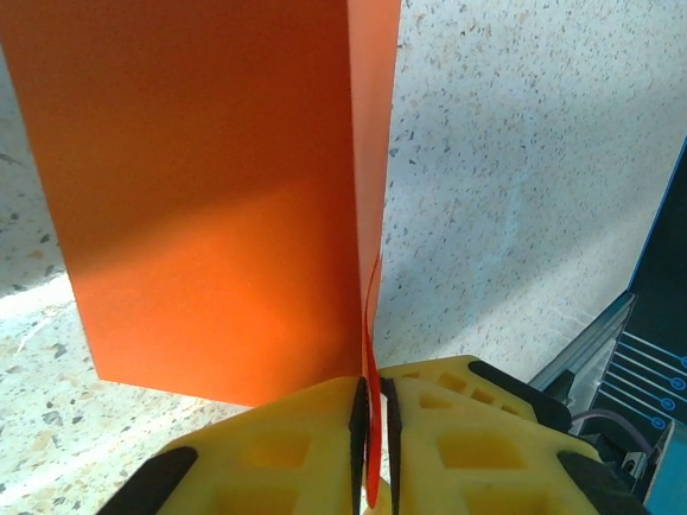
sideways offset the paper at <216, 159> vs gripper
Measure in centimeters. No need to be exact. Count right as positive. -4
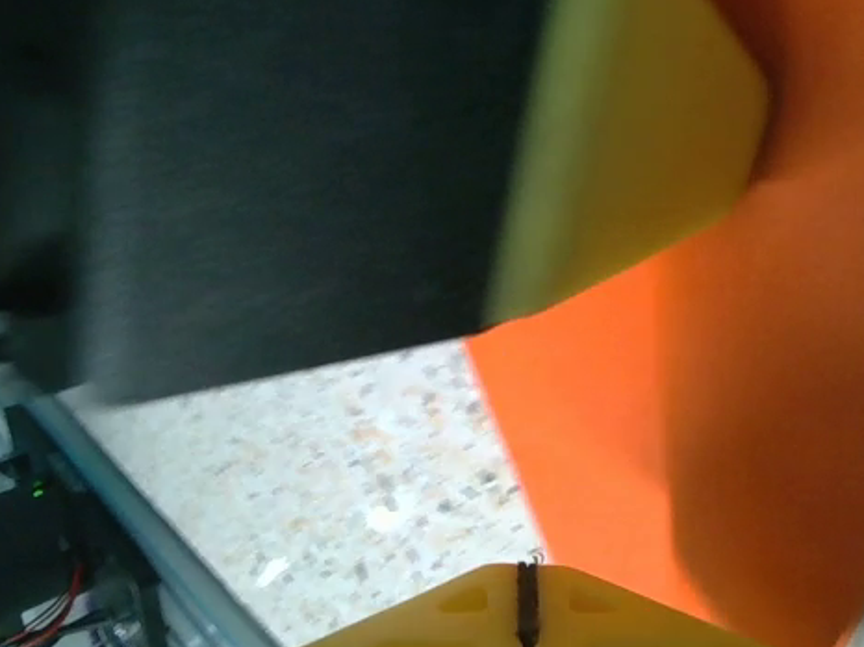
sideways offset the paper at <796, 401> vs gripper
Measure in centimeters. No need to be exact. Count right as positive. 3
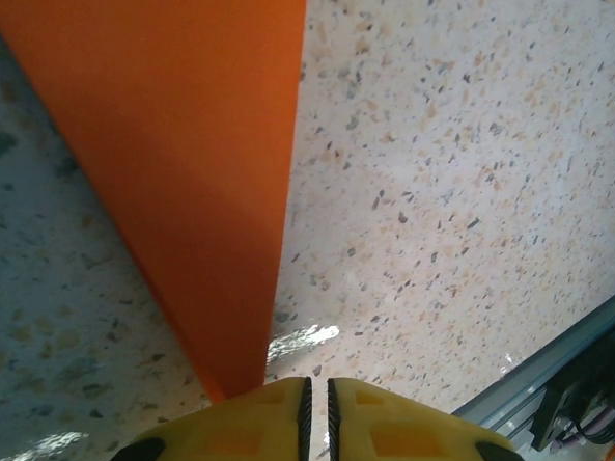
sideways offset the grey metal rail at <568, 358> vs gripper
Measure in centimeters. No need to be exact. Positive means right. 17
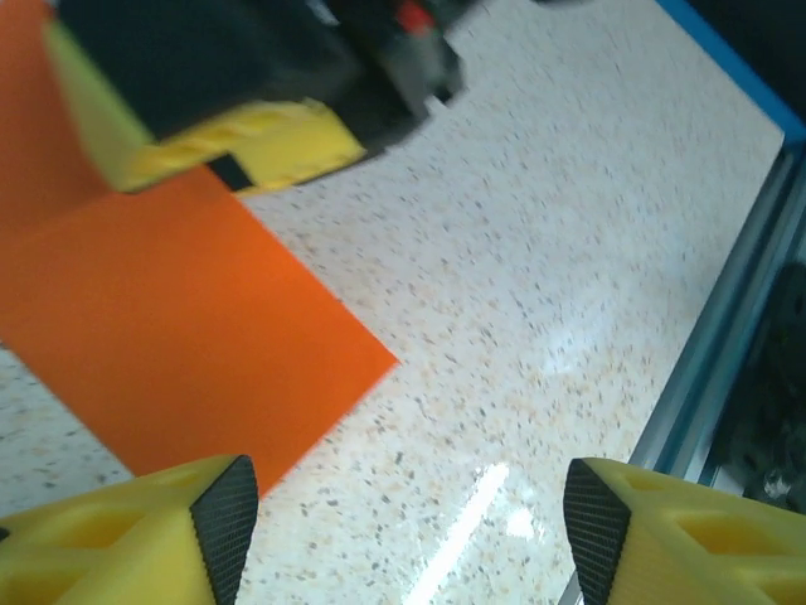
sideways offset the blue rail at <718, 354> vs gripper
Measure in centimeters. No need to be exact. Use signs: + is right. 20
